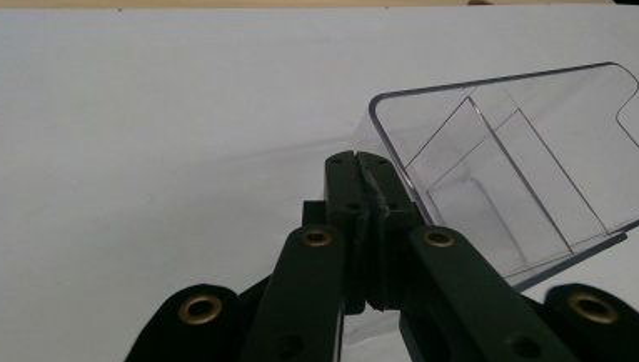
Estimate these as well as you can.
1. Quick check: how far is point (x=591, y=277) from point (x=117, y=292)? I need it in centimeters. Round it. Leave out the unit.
26
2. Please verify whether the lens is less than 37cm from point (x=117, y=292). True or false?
true
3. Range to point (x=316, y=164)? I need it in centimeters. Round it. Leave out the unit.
21
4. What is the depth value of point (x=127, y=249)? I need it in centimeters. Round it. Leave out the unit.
16
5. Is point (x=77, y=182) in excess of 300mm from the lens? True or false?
false
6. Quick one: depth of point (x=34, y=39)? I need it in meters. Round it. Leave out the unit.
0.20
